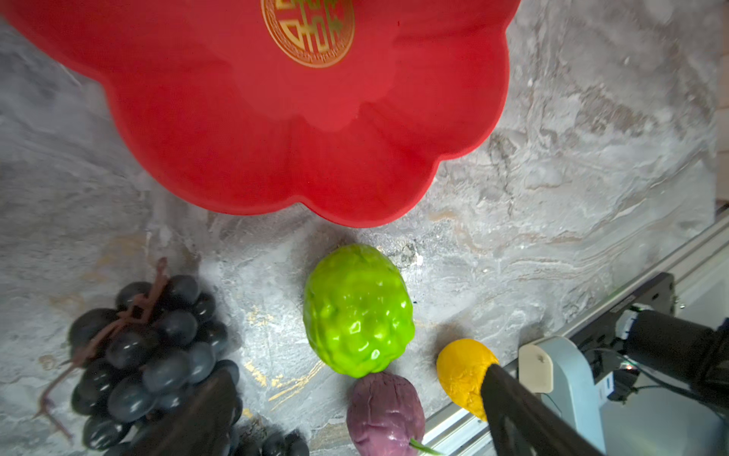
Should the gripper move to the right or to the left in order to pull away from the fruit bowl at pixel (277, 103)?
right
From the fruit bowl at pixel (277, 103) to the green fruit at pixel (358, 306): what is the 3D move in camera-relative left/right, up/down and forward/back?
5.2 cm to the right, 11.4 cm down and 3.3 cm back
